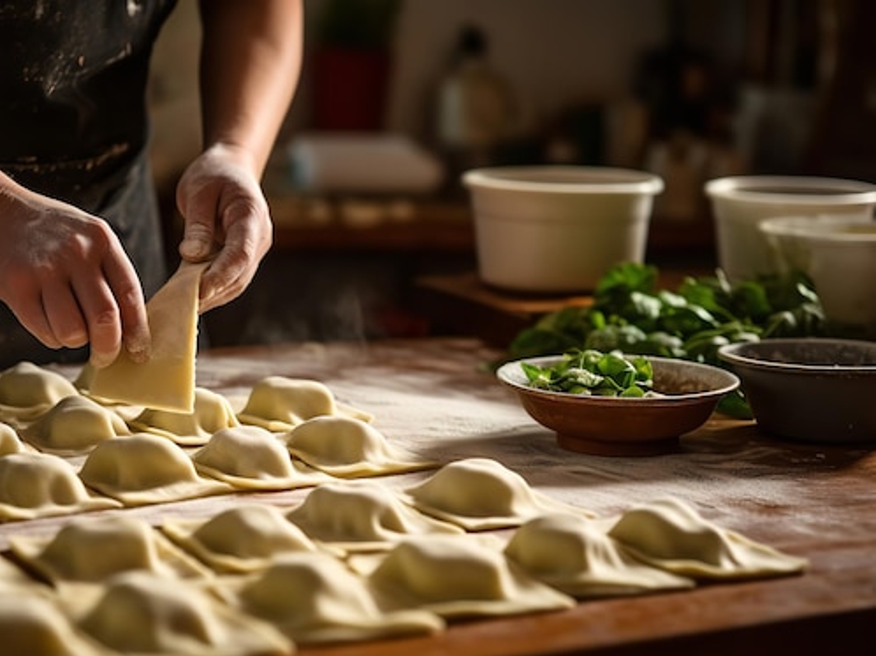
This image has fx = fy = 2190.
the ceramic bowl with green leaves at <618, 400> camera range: 4 ft
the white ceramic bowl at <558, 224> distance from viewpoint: 5 ft
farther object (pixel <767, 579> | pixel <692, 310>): Pixel <692, 310>
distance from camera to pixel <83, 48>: 5 ft
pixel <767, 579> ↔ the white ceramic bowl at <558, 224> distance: 2 ft
